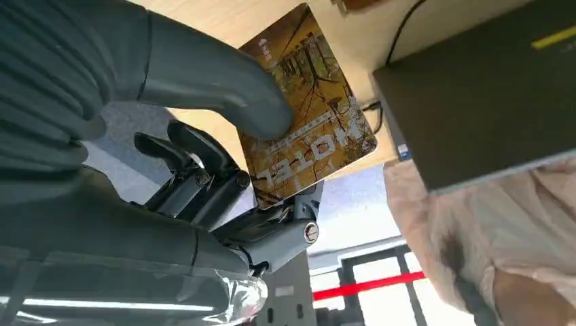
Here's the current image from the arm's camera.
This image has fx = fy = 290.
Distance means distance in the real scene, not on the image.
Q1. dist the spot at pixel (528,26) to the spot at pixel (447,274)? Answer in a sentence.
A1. As the crow flies, the spot at pixel (528,26) to the spot at pixel (447,274) is 65.4 centimetres.

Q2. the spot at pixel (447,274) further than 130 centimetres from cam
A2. no

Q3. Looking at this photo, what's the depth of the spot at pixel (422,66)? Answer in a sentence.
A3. The spot at pixel (422,66) appears at a camera distance of 35.5 centimetres.

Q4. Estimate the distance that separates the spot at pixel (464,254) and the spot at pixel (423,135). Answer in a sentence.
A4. Between the spot at pixel (464,254) and the spot at pixel (423,135), the distance is 64.4 centimetres.

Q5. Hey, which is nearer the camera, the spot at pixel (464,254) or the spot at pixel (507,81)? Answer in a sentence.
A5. Of the spot at pixel (464,254) and the spot at pixel (507,81), the camera is closer to the spot at pixel (507,81).

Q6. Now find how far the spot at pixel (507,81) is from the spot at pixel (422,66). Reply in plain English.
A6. Straight-line distance, the spot at pixel (422,66) to the spot at pixel (507,81): 10.8 centimetres.

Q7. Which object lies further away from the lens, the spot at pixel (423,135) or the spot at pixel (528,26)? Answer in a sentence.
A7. Of the pair the spot at pixel (423,135) and the spot at pixel (528,26), the one farther out is the spot at pixel (528,26).

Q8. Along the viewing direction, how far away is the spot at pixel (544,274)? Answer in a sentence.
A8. The distance from the camera to the spot at pixel (544,274) is 63.3 centimetres.

